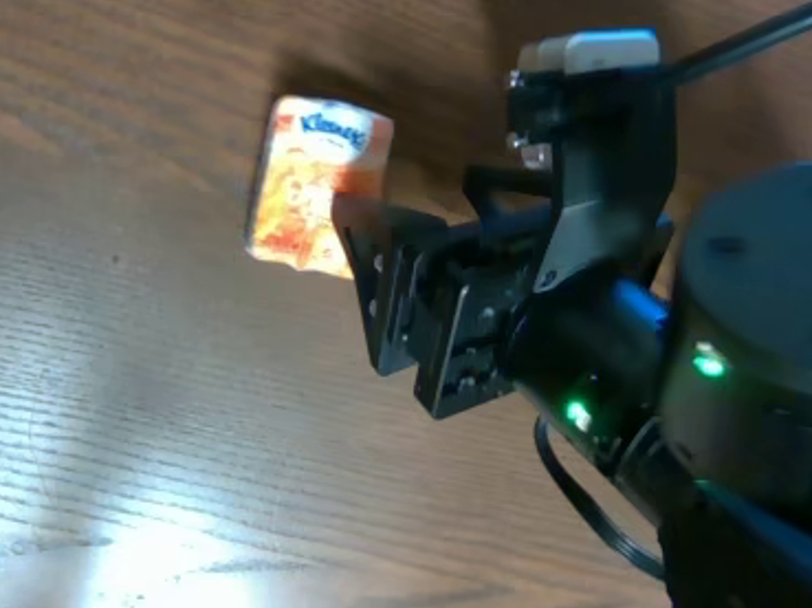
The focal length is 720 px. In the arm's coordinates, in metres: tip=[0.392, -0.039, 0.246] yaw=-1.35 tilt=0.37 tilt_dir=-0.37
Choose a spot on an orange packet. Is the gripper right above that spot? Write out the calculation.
Orange packet: pixel (326, 139)
Going straight down, the gripper lands at: (195, 262)
Offset right in the image ≈ 0.055 m
Offset up in the image ≈ 0.058 m
Image right, in the arm's axes = (cos(yaw), sin(yaw)) = (cos(-1.35), sin(-1.35)) = (0.219, -0.976)
Image up, in the arm's axes = (-sin(yaw), cos(yaw)) = (0.976, 0.219)
Move = offset right × image right + offset up × image up = 0.055 × (0.219, -0.976) + 0.058 × (0.976, 0.219) = (0.069, -0.041) m
Goal = tip + move = (0.392, -0.039) + (0.069, -0.041) = (0.461, -0.080) m
Length of the move = √(0.069² + (-0.041)²) = 0.080 m
Lined up (within 0.02 m)? 0.080 ≥ 0.02, so no
